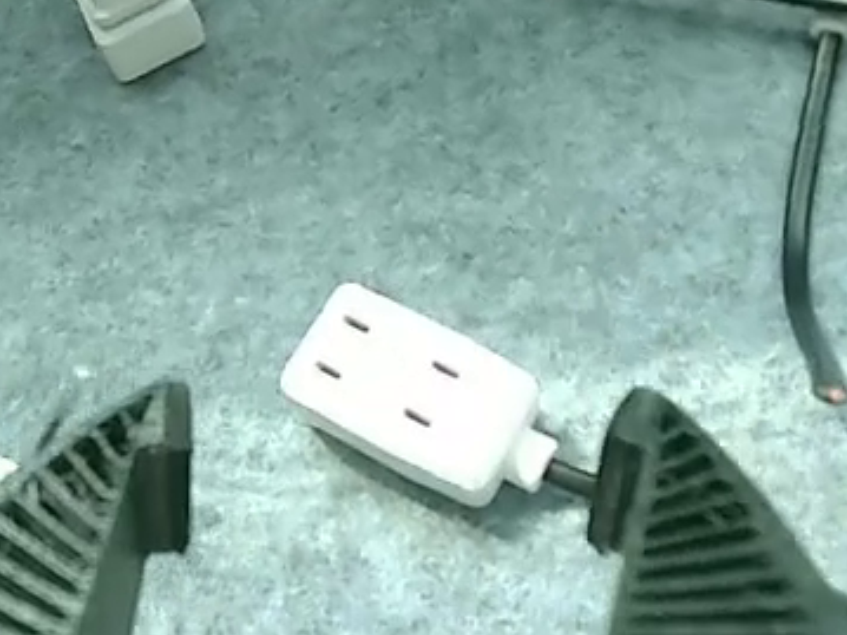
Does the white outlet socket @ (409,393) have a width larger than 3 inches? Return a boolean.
false
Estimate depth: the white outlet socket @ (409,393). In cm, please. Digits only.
21.7
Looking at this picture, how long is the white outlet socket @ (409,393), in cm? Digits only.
5.6
